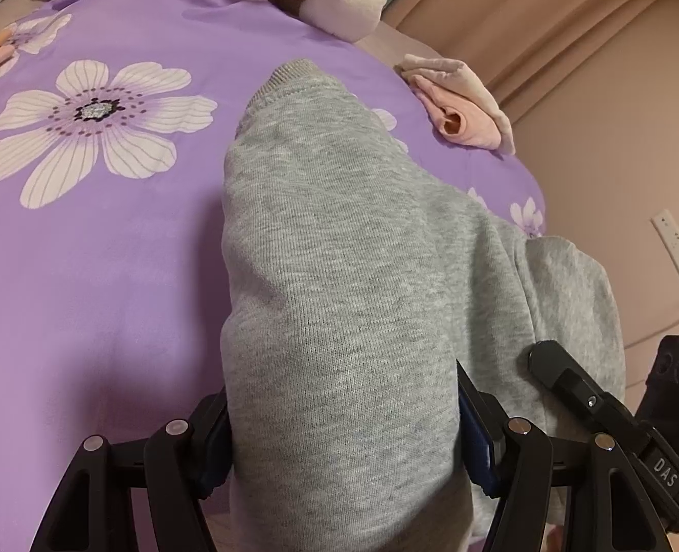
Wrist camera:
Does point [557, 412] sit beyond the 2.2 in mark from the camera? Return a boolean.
true
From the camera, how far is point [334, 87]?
The picture puts point [334, 87] at a depth of 5.3 in.
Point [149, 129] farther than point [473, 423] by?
Along the optical axis, point [149, 129] is offset behind point [473, 423] by 6.4 in.
